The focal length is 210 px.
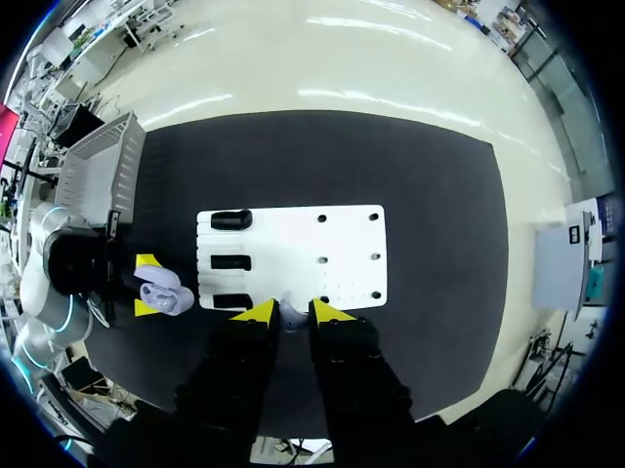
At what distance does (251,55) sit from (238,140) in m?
0.238

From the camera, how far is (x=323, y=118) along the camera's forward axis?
33.2 centimetres

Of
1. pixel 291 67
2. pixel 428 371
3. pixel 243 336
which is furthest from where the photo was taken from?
pixel 291 67

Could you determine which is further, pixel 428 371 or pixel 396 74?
pixel 396 74

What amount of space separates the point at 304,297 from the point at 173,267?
0.743 feet

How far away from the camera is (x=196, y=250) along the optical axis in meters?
0.306

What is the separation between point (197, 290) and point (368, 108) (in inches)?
17.79

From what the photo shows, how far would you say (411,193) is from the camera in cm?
31.7

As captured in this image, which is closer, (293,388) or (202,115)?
(293,388)

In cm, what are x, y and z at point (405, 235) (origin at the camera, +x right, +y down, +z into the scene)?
(17.2, 1.3, 30.9)

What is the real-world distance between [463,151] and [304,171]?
36.6 cm

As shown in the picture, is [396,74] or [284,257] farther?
[396,74]

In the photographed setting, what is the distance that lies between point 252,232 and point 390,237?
0.702 ft

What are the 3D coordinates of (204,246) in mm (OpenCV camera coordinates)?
(-151, 29, 300)

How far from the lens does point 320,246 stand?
0.301m

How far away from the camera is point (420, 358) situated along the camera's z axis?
11.15 inches

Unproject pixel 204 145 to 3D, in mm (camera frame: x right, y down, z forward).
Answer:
(-176, -151, 328)

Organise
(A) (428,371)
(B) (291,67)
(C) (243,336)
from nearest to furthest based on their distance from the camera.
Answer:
(C) (243,336)
(A) (428,371)
(B) (291,67)

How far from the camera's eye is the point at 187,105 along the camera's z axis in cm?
34.2

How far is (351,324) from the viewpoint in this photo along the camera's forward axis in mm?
89

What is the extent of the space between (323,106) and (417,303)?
1.287 feet

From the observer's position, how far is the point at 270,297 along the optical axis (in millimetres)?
292

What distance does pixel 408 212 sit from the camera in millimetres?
313
